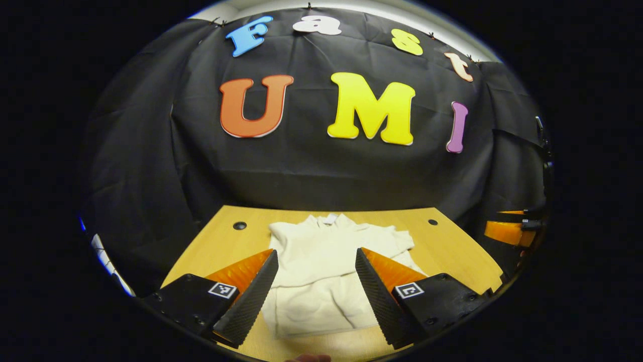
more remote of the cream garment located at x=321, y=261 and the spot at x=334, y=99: The spot at x=334, y=99
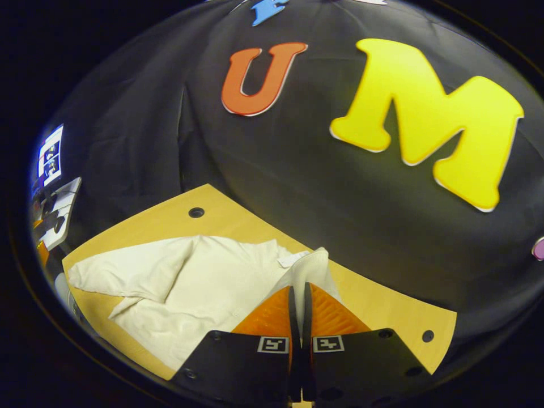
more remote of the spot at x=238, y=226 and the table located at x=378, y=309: The spot at x=238, y=226
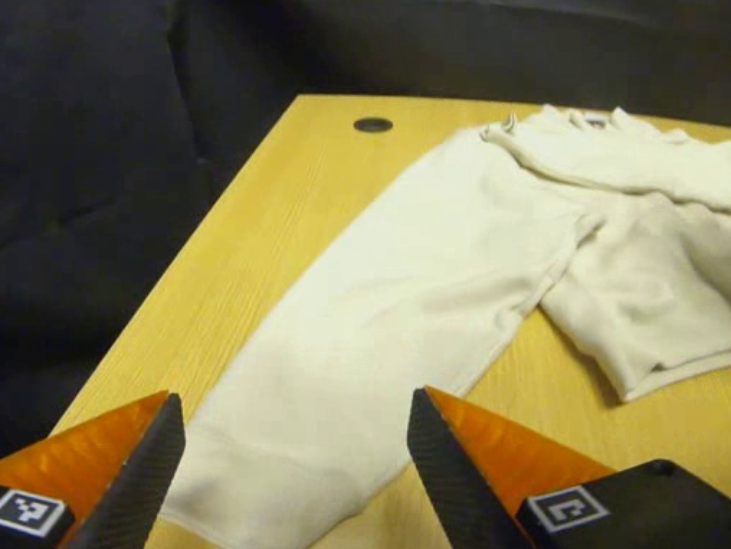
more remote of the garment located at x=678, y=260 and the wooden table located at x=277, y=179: The wooden table
